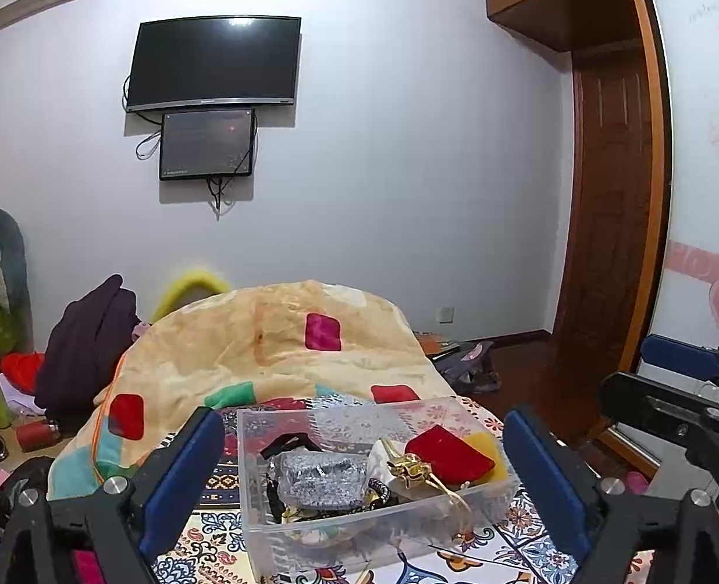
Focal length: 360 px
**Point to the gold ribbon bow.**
(x=411, y=468)

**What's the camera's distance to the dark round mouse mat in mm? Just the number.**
not in view

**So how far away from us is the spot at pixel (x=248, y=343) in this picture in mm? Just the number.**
737

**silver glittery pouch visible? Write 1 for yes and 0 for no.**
1

